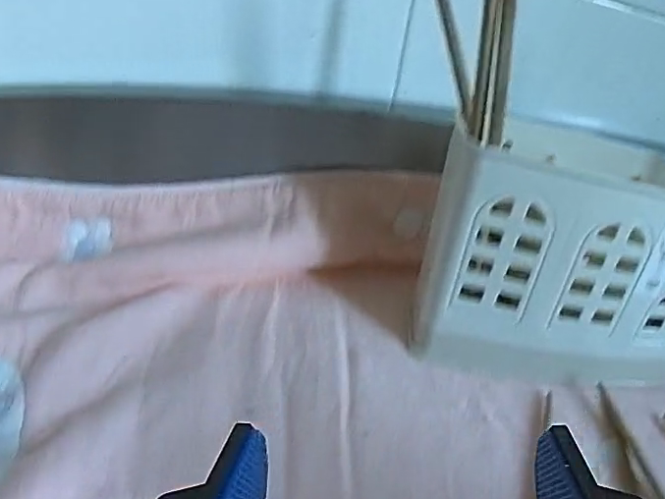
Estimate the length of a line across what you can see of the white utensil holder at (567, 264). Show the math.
Physical size ≈ 15.7 cm
Edges: (553, 382), (606, 139)
Size in the image = √((606 - 553)² + (382 - 139)²) = 249 px
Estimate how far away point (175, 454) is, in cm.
27.5
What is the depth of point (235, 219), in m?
0.394
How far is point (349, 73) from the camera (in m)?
0.402
